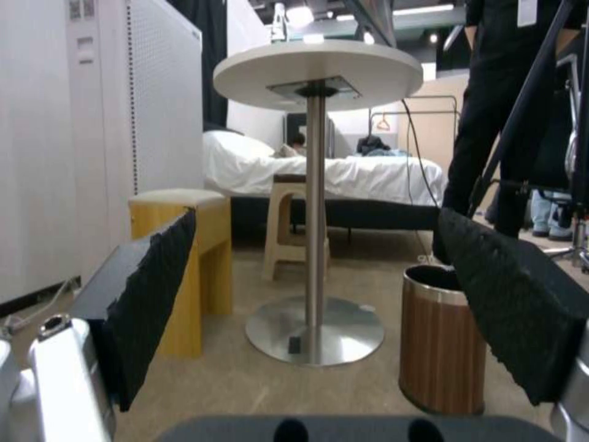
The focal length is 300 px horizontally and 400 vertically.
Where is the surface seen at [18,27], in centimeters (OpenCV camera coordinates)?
(-128.4, -66.4, 138.2)

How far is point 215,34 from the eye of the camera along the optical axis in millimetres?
3099

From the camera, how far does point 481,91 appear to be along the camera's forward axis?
5.262 feet

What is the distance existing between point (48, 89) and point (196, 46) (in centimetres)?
76.6

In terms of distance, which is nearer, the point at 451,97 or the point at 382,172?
the point at 382,172

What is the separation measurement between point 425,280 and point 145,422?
2.829ft

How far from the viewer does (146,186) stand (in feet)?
4.17

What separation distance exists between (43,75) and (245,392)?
1.57m

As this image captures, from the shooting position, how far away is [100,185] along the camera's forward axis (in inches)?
48.80

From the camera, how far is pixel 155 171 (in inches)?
52.23

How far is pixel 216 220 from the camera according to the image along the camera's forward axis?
1.18 m

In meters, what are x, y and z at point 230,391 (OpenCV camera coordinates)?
(-0.195, 0.390, 0.897)

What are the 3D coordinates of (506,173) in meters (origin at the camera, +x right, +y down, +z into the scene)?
(1.195, -0.193, 1.672)

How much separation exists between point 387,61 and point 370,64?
0.05m

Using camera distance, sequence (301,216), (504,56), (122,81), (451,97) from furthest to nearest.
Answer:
(451,97) → (301,216) → (504,56) → (122,81)

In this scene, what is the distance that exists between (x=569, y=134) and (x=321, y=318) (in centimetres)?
162.1

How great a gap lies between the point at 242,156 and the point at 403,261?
144.4 cm

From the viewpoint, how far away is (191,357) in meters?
1.05

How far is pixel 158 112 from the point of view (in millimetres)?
1329

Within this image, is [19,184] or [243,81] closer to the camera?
[243,81]

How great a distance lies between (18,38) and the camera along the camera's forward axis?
1387 mm

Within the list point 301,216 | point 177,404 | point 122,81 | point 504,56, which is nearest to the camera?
point 177,404

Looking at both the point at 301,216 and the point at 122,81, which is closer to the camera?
the point at 122,81
